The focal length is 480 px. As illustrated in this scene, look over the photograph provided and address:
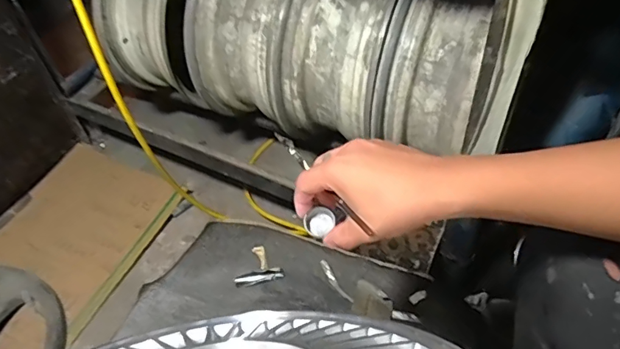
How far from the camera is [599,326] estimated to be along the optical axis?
0.384 metres

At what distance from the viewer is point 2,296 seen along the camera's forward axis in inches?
37.75

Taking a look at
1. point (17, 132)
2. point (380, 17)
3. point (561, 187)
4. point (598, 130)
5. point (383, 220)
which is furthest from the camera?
point (17, 132)

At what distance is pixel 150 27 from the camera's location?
0.907 meters

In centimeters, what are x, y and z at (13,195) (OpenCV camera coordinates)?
(-72.0, 5.1, 115.8)

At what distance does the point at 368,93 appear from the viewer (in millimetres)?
722

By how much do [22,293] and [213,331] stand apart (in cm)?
64.8

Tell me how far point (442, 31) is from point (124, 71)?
26.92 inches

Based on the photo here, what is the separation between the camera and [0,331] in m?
0.949

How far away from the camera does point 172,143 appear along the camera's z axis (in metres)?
1.044

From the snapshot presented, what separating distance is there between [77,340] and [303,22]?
2.372ft

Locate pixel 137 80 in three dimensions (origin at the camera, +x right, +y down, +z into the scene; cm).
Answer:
(-38.4, -20.8, 105.9)

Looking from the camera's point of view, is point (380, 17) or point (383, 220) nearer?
point (383, 220)

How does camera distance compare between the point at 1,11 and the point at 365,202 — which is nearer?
the point at 365,202

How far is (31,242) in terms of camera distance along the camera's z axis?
107.1 cm

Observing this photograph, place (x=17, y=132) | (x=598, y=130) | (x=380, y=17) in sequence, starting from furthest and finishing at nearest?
(x=17, y=132) > (x=598, y=130) > (x=380, y=17)

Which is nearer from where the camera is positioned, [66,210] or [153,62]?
[153,62]

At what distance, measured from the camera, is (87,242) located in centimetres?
106.3

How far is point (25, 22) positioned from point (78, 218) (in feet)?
1.472

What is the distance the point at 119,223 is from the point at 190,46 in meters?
0.460

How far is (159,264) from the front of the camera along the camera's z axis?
1.022 m

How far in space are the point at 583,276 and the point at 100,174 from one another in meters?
1.089

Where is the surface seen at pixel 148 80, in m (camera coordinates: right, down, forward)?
(-0.361, -0.209, 1.063)
